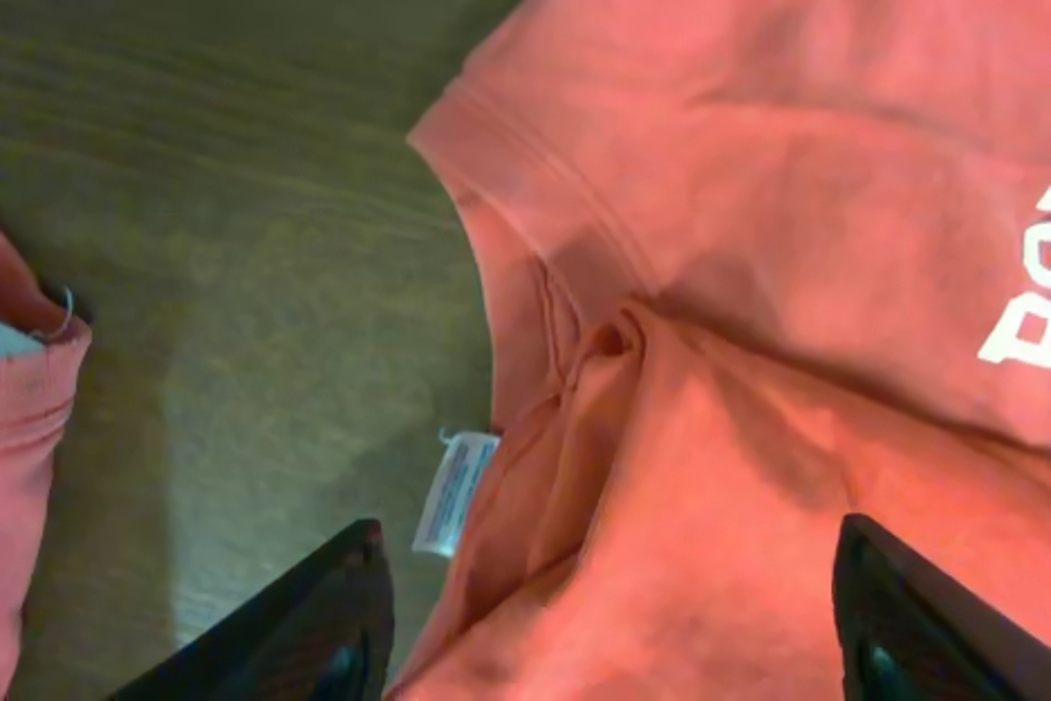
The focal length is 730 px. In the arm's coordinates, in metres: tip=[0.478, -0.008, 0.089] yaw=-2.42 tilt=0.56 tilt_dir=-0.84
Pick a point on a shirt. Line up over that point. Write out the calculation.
Shirt: at (843, 254)
Where the gripper would land: (615, 486)
Offset right in the picture ≈ 0.062 m
Offset up in the picture ≈ 0.056 m
Picture right, in the arm's axes = (cos(yaw), sin(yaw)) = (cos(-2.42), sin(-2.42)) = (-0.751, -0.661)
Picture up, in the arm's axes = (-sin(yaw), cos(yaw)) = (0.661, -0.751)
Move = offset right · picture right + offset up · picture up = 0.062 · (-0.751, -0.661) + 0.056 · (0.661, -0.751) = (-0.010, -0.083) m
Goal = tip + move = (0.478, -0.008) + (-0.010, -0.083) = (0.468, -0.091) m
Length of the move = √((-0.010)² + (-0.083)²) = 0.084 m
Lined up to begin with (within 0.02 m)? 0.084 ≥ 0.02, so no
